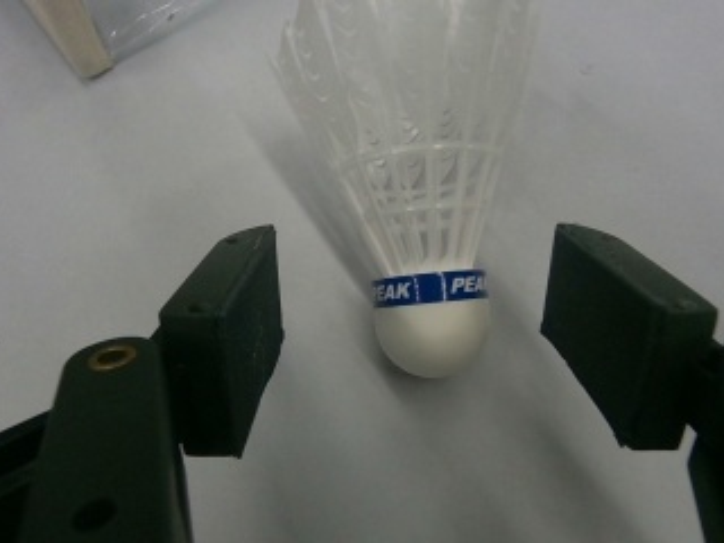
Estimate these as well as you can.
What's the camera's distance to the spot at (399,306)?
10.7 cm
What's the range from the camera to the spot at (707,30)?
14.3 cm
how far the shuttlecock located at (428,272) from the spot at (308,516)
6.3 cm
From where this photo was taken, how far away is the shuttlecock located at (428,272)?
10.3 cm
Give the depth of the spot at (308,516) relative to the camera.
11.3 cm
How much distance separates the camera from the spot at (331,383)?
12.3 cm
How far off is the spot at (707,30) from the spot at (401,41)?
10.5 cm
